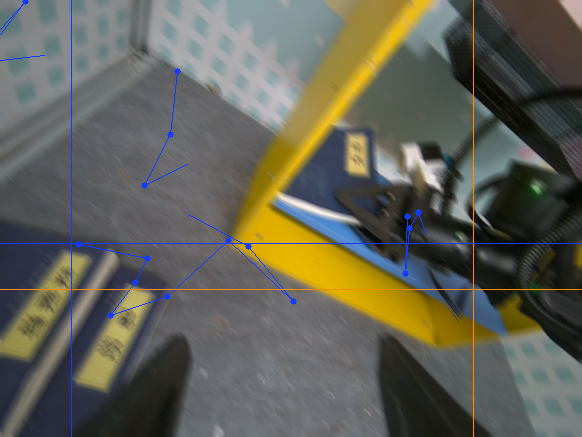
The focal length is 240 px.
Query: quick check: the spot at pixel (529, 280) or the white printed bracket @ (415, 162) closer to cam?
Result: The spot at pixel (529, 280) is closest.
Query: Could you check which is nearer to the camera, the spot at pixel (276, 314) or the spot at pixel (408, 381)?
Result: The nearer one is the spot at pixel (408, 381).
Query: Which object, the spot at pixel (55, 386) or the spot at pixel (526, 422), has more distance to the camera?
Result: The spot at pixel (526, 422), I'd say.
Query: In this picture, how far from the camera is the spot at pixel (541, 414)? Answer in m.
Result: Estimated at 0.642 m.
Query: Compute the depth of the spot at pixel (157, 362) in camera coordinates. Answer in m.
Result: 0.075 m, roughly.
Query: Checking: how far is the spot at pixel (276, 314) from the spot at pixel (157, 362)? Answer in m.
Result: Roughly 0.330 m.
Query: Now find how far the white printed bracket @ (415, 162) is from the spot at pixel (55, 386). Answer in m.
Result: About 0.445 m.
